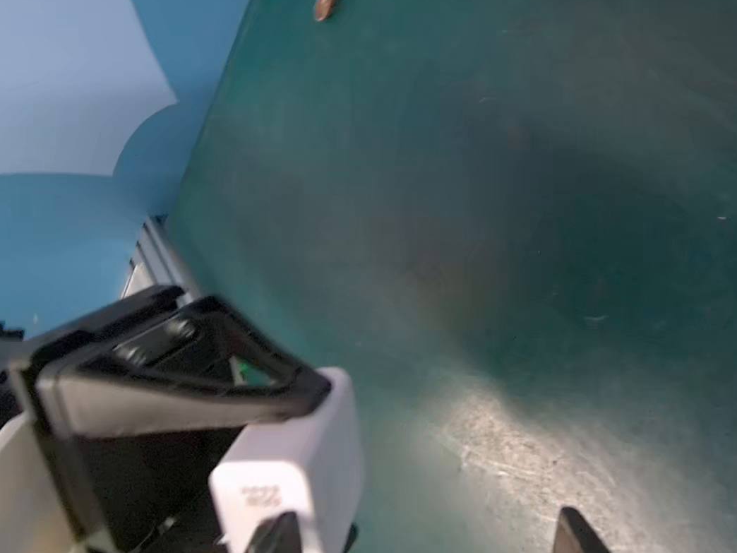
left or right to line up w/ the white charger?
Left.
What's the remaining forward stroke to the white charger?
About 3 cm.
